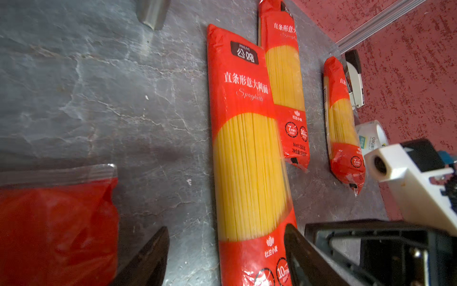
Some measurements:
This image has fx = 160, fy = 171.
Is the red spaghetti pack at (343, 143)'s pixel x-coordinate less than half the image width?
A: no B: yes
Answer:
A: no
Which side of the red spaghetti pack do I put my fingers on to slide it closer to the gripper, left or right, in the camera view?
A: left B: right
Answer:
B: right
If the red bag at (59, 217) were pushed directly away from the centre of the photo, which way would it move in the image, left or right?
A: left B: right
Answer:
A: left
